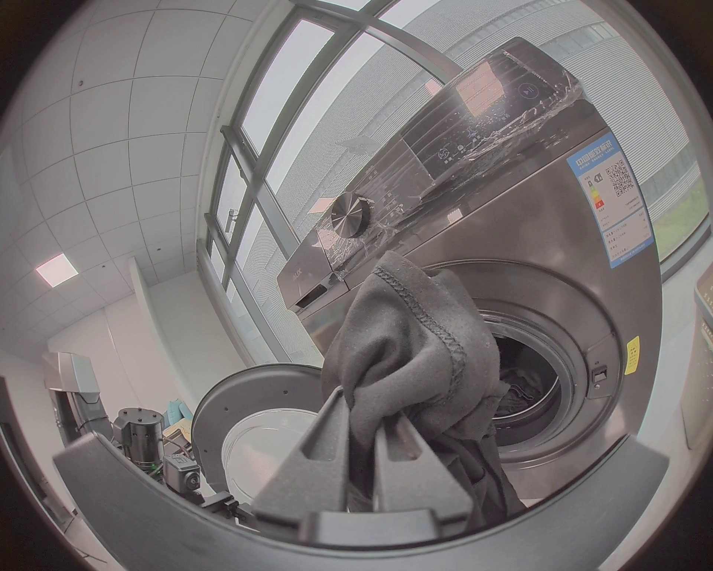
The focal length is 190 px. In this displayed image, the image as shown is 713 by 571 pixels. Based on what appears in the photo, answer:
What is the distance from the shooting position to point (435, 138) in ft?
0.499

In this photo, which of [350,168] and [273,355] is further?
[273,355]

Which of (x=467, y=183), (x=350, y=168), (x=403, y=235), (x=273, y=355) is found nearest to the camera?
(x=467, y=183)

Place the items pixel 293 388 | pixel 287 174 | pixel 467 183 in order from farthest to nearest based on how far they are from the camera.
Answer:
pixel 287 174 → pixel 293 388 → pixel 467 183

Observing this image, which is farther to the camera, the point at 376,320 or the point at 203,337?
the point at 203,337

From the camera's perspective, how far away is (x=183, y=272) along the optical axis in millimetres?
3030

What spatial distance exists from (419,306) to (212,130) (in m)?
2.577

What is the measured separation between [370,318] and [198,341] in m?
4.000

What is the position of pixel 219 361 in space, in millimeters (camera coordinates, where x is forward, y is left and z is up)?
(2845, 2436, -1360)

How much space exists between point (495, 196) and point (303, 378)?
0.391 meters

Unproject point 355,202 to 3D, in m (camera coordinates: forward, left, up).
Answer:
(0.223, 0.002, 0.099)

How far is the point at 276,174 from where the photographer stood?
1419mm

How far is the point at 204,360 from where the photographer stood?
269.1 cm

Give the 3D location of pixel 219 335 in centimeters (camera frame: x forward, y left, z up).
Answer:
(301.4, 251.8, -93.2)

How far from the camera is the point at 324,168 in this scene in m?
1.148

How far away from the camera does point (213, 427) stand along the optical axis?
0.885 ft

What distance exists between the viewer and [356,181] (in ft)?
0.751

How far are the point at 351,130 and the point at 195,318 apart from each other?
3.803 meters

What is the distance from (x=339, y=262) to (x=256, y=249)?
2021 mm

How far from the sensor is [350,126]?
3.097ft

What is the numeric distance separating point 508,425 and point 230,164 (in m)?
2.783

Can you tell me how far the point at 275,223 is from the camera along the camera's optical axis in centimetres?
143.2

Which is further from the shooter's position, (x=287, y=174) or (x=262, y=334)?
(x=262, y=334)
